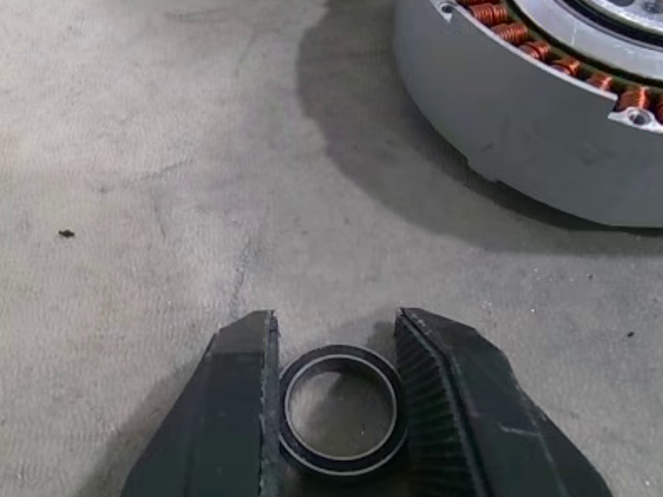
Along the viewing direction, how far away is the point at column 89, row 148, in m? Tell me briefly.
The camera is 0.123 metres from the point at column 89, row 148.
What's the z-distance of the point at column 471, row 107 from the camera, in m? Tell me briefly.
Somewhere near 0.112 metres.
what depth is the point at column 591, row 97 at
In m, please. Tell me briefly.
The depth is 0.097 metres.
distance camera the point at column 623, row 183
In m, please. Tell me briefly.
It's 0.105 metres away.
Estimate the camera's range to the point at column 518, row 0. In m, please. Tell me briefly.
Somewhere near 0.118 metres.
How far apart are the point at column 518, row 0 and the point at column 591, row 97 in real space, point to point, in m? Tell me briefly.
Looks like 0.031 metres.
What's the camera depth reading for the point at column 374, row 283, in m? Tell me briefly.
Roughly 0.109 metres from the viewpoint.
